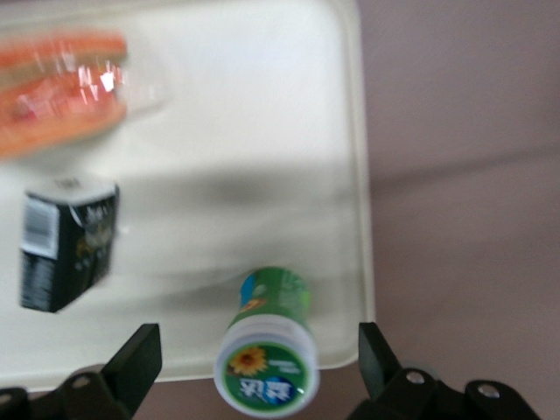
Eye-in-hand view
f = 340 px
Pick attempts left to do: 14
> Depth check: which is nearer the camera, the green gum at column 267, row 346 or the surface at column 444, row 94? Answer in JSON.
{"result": "green gum at column 267, row 346"}
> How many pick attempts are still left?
There are 14 pick attempts left.
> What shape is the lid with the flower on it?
The lid is round.
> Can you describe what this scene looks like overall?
A pale tray lies on a brownish surface, seen from above with two black gripper fingers at the bottom of the view. An orange item in clear wrapping and a black package with a barcode are on the left, and a green container with a white-rimmed lid sits at the tray's lower edge. The picture is somewhat blurry.
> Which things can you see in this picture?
I can see a pale tray, an orange item in clear wrapping, a black package with a barcode, a green container with a flower on its lid, and two black gripper fingers.
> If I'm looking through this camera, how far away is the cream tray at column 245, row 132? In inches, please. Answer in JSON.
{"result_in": 8.8}
